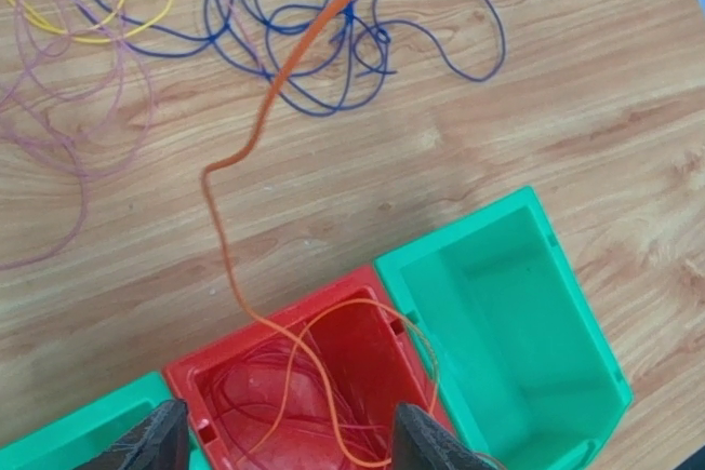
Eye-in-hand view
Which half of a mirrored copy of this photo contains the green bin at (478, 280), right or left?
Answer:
Left
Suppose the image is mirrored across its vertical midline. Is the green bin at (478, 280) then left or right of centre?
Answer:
Left
